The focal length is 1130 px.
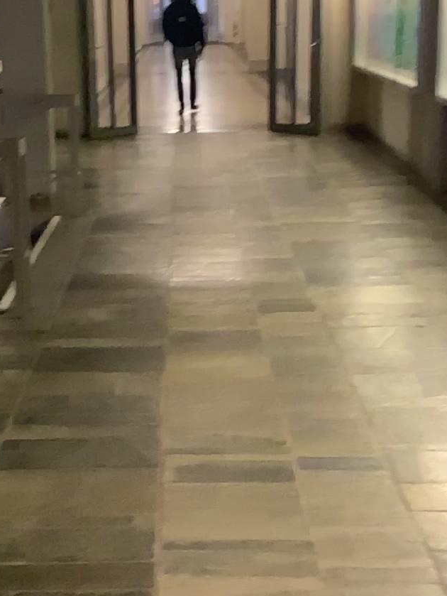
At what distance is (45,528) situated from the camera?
133 inches

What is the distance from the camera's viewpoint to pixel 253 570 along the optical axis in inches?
123

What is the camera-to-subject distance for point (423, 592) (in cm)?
302

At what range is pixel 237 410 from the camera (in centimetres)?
433

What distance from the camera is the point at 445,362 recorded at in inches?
192

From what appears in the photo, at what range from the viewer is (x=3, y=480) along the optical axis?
372 cm

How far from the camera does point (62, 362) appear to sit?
193 inches
